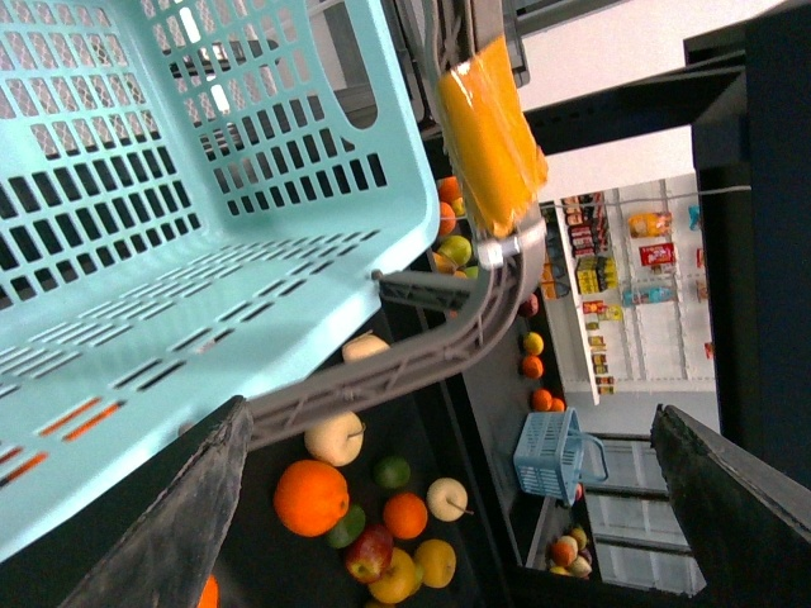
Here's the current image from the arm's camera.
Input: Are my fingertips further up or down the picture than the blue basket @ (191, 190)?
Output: down
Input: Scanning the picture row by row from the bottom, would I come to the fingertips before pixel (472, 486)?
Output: nope
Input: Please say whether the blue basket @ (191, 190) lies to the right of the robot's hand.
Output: nope
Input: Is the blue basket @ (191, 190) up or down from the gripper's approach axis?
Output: down
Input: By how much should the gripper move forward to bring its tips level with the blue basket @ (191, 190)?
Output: 325 mm
